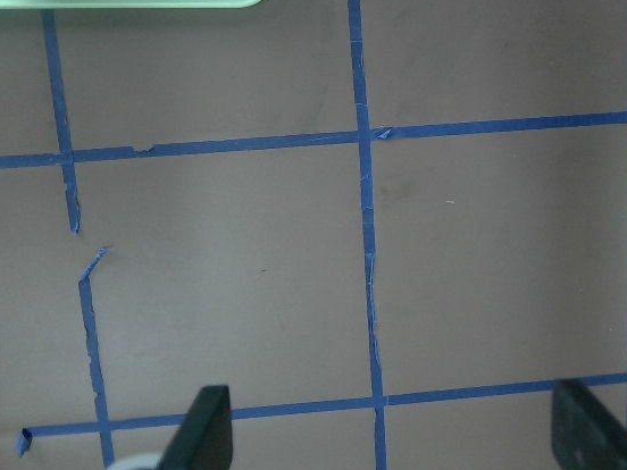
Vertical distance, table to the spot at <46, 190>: 0.0 centimetres
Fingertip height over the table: 29.5 centimetres
